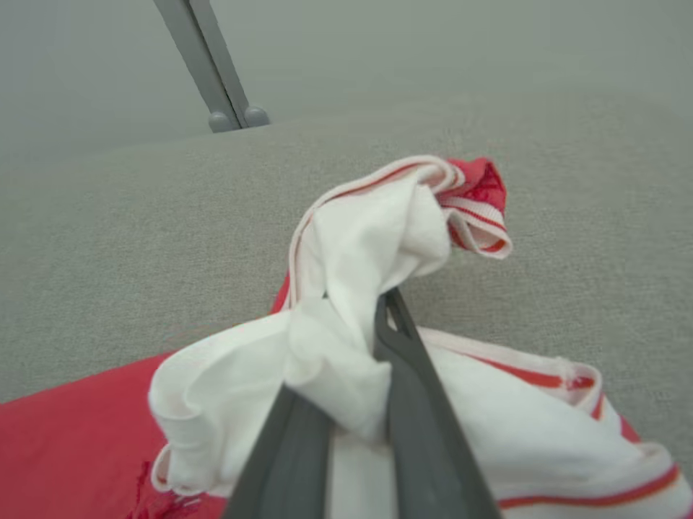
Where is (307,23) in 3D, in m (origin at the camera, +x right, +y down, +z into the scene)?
(-0.059, -0.358, 0.534)

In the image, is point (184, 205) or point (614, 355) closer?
point (614, 355)

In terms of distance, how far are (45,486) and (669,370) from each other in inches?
12.83

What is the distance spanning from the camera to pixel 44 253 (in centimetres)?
28.4

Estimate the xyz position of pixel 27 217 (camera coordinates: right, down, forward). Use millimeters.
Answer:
(-293, -39, 319)

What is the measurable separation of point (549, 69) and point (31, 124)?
94.1 centimetres

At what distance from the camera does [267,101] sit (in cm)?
63.5

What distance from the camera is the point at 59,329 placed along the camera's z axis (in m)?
0.24

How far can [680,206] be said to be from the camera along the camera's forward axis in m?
0.24

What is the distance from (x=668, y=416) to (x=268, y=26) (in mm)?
631

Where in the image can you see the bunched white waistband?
(355, 288)

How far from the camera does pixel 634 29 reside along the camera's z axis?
1.755 feet

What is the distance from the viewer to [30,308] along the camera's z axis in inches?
9.85

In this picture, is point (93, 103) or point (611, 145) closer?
point (611, 145)

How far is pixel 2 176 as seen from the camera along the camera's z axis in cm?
38.2

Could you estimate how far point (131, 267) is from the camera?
261 mm

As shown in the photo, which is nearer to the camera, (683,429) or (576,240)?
(683,429)

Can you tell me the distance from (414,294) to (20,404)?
0.24 meters
